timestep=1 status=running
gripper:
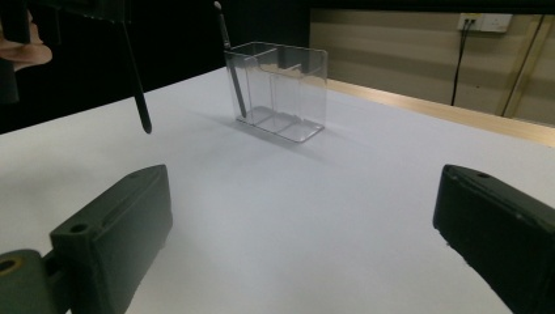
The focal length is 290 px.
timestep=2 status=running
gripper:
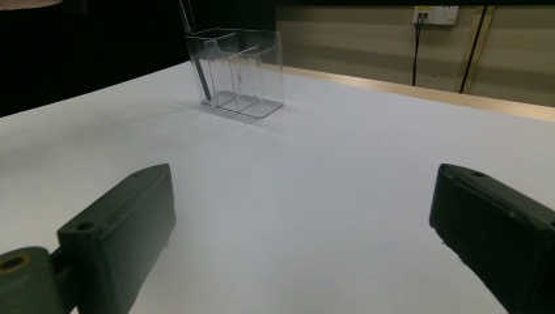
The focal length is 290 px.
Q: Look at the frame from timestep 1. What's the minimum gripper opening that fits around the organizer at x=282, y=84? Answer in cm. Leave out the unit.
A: 12.6
